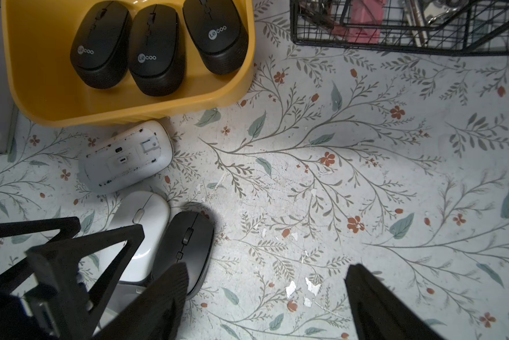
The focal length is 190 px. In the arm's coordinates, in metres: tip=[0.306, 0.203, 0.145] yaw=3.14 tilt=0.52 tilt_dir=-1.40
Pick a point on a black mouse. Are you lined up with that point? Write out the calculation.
Black mouse: pixel (216, 29)
Spot straight below the gripper: (280, 214)
Gap right in the picture ~ -0.067 m
Gap up in the picture ~ 0.187 m
Picture right, in the arm's axes = (cos(yaw), sin(yaw)) = (cos(3.14), sin(3.14)) = (-1.000, 0.002)
Picture up, in the arm's axes = (-sin(yaw), cos(yaw)) = (-0.002, -1.000)
Move = gap right * picture right + gap up * picture up = -0.067 * (-1.000, 0.002) + 0.187 * (-0.002, -1.000) = (0.067, -0.187) m
New position = tip + move = (0.306, 0.203) + (0.067, -0.187) = (0.373, 0.016) m
Distance to move = sqrt(0.067**2 + (-0.187)**2) = 0.199 m
Lined up (within 0.02 m)? 0.199 >= 0.02, so no
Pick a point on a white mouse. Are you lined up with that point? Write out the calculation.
White mouse: pixel (143, 209)
Spot straight below the gripper: (280, 214)
Gap right in the picture ~ -0.159 m
Gap up in the picture ~ 0.006 m
Picture right, in the arm's axes = (cos(yaw), sin(yaw)) = (cos(3.14), sin(3.14)) = (-1.000, 0.002)
Picture up, in the arm's axes = (-sin(yaw), cos(yaw)) = (-0.002, -1.000)
Move = gap right * picture right + gap up * picture up = -0.159 * (-1.000, 0.002) + 0.006 * (-0.002, -1.000) = (0.159, -0.006) m
New position = tip + move = (0.306, 0.203) + (0.159, -0.006) = (0.465, 0.197) m
Distance to move = sqrt(0.159**2 + (-0.006)**2) = 0.159 m
Lined up (within 0.02 m)? 0.159 >= 0.02, so no
